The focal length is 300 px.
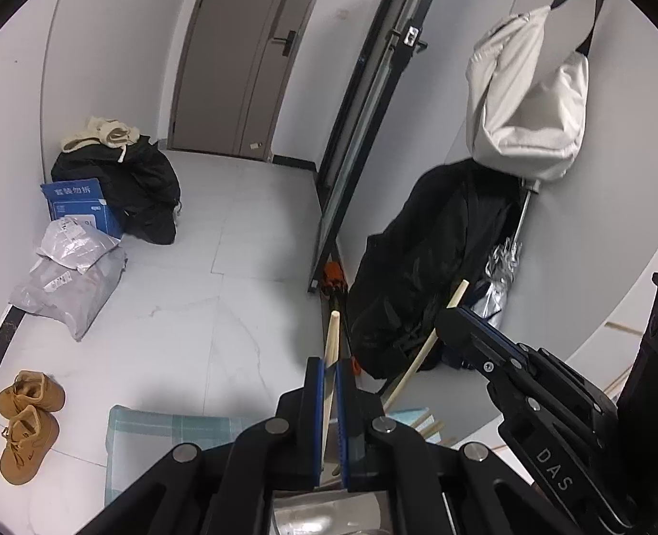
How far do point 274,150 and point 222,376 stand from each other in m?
1.89

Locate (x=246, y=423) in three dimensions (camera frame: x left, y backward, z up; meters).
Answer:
(0.100, -0.310, -0.185)

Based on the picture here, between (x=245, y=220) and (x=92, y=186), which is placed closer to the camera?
(x=92, y=186)

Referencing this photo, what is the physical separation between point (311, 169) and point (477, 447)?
239.0 cm

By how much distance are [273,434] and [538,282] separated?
451mm

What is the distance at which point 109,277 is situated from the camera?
80.9 centimetres

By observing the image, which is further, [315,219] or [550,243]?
[315,219]

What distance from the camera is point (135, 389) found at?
2.076 ft

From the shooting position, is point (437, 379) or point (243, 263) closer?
point (437, 379)

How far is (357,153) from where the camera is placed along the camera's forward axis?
0.84 meters

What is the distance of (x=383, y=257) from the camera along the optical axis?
569 mm

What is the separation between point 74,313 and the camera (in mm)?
620

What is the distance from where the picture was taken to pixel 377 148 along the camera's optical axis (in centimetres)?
104.6

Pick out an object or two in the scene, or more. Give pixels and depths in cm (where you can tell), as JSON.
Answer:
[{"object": "tile floor", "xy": [194, 333], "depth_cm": 84.9}, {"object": "chopstick", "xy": [331, 353]}]

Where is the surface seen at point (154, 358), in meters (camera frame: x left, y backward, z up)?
(0.515, -0.730, -0.257)

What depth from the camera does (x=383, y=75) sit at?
0.76m

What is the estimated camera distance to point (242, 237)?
52.36 inches

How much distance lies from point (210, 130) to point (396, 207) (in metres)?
1.82
